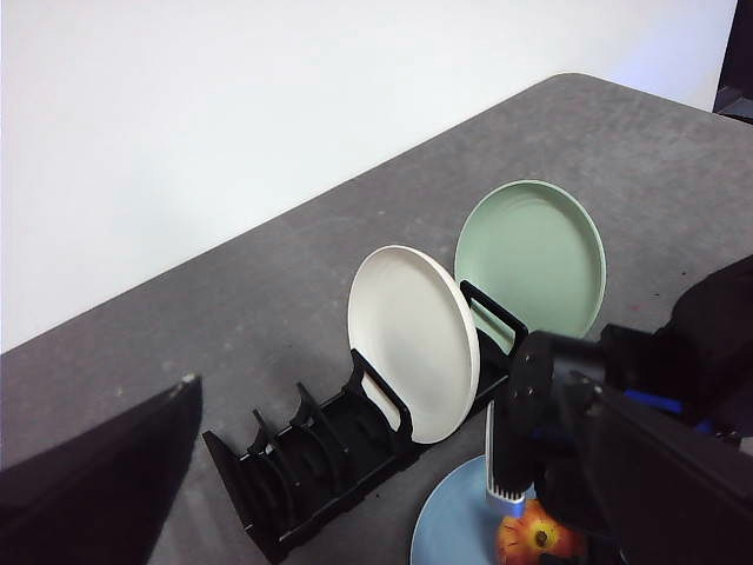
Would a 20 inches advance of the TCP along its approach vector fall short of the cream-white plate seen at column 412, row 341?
No

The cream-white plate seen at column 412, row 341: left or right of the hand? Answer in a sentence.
Relative to my fingers, the cream-white plate seen at column 412, row 341 is on my right.

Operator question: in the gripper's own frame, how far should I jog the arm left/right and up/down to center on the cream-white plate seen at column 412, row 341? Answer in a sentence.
The in-plane displacement from the gripper axis to the cream-white plate seen at column 412, row 341 amounts to 1.1 inches right and 7.2 inches down.

